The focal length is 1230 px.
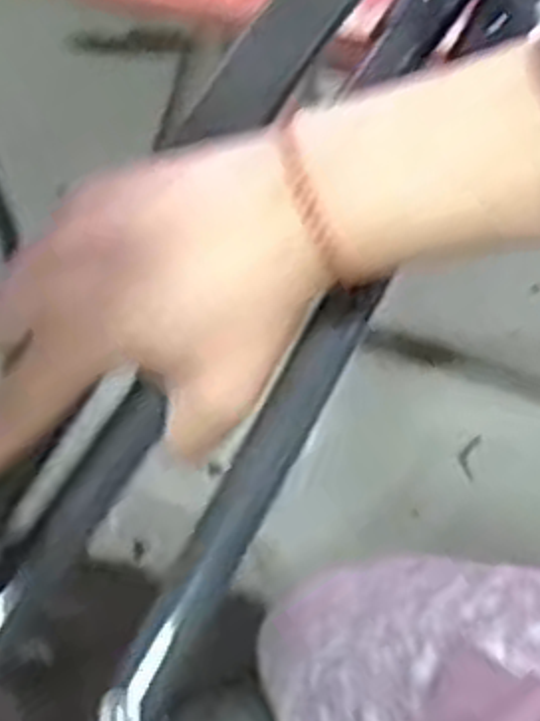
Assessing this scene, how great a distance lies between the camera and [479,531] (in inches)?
55.49

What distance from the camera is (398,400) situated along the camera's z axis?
4.608ft

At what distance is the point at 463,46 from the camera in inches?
18.19

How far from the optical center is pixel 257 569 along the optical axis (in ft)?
4.40

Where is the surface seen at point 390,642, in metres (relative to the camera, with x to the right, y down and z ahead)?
(0.068, 0.157, 0.695)

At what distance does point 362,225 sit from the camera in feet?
1.20

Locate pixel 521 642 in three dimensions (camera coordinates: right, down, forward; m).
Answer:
(0.124, 0.138, 0.610)

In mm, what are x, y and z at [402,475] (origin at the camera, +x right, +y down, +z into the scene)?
(151, 130, 1407)

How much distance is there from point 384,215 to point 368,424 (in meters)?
1.05

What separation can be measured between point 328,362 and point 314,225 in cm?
6.9

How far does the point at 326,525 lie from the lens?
1.39 meters

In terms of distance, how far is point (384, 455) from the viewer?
4.603ft

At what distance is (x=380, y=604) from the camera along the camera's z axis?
0.76 m

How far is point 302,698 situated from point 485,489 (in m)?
0.70

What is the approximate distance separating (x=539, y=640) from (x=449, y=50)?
0.30 metres

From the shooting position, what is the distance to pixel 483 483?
140.8cm
